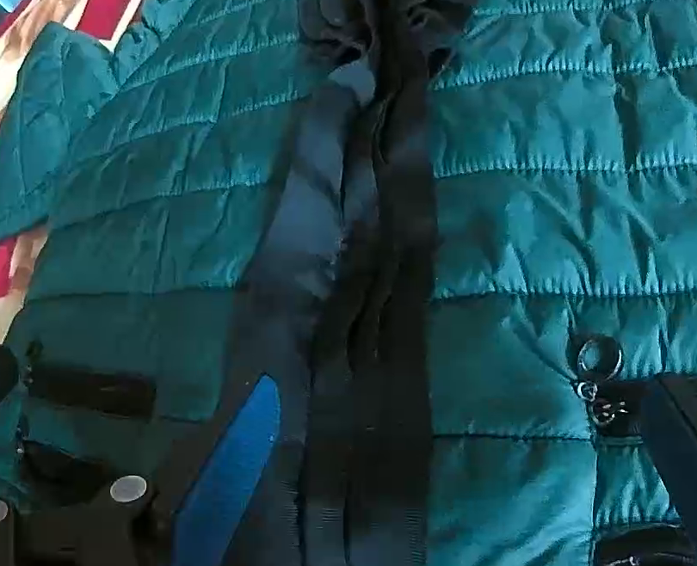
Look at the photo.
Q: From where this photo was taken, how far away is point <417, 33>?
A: 21.9 cm
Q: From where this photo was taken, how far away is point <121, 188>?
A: 26.9 cm
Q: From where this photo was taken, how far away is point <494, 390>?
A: 14.5 cm
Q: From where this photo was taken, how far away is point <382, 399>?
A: 15.9 cm
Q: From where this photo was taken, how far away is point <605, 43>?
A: 18.8 cm
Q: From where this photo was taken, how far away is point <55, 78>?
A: 33.5 cm
